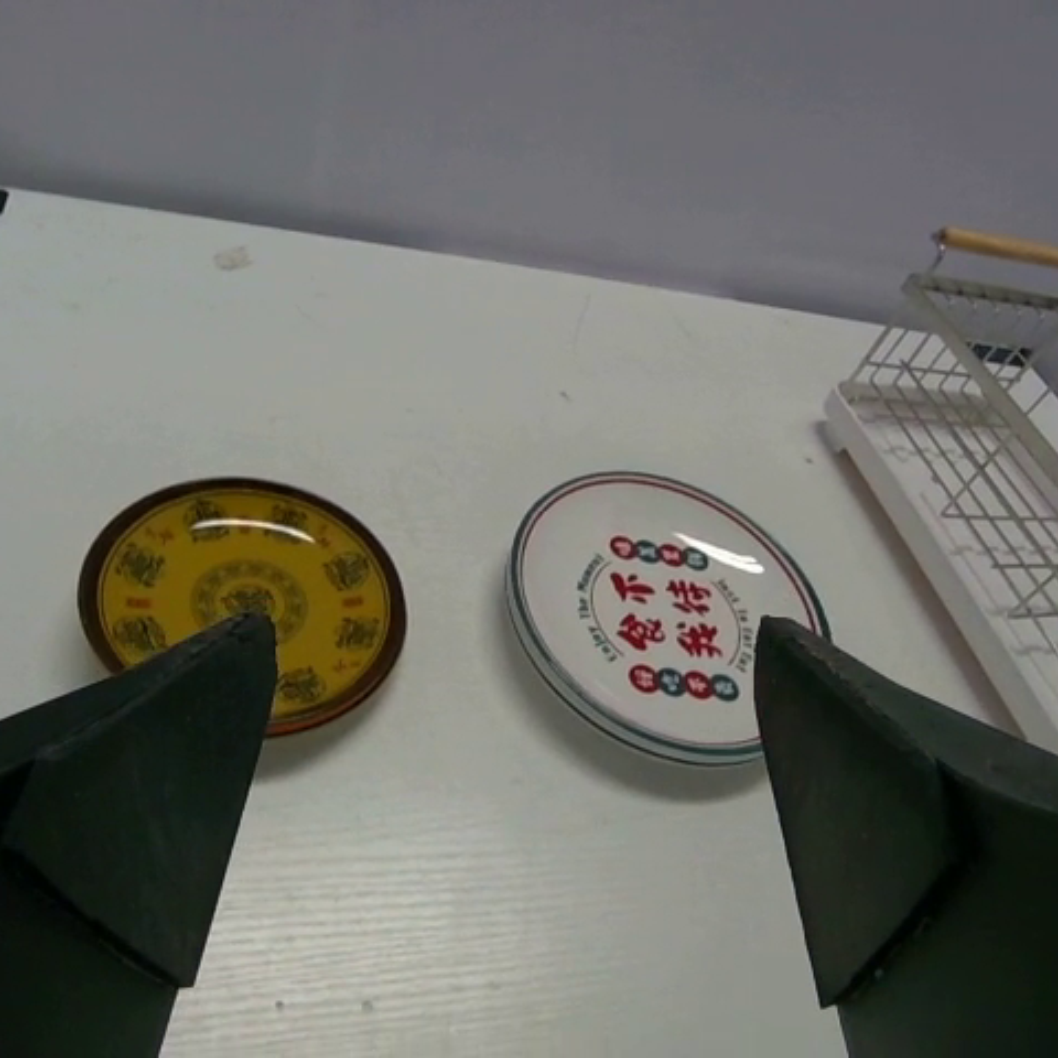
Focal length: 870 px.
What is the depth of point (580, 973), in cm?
38.1
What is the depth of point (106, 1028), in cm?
9.5
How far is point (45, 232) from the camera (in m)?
0.595
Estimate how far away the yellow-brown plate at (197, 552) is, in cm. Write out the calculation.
Real span ≈ 15.3 cm
Edges: (100, 536), (395, 657)
Apparent span = sqrt((395 - 100)^2 + (657 - 536)^2) = 319 px
Distance = focal length * real span / apparent span = 870 * 15.3 / 319 = 41.7 cm
